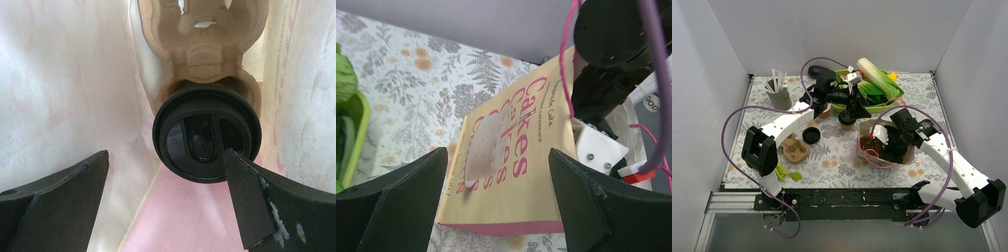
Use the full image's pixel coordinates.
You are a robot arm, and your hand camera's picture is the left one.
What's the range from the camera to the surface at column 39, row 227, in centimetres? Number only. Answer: 7.0
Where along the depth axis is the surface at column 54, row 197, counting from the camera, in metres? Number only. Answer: 0.079
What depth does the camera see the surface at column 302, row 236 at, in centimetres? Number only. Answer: 6.4
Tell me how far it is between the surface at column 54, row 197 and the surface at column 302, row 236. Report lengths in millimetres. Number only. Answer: 88
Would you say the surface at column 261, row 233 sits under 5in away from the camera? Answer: yes
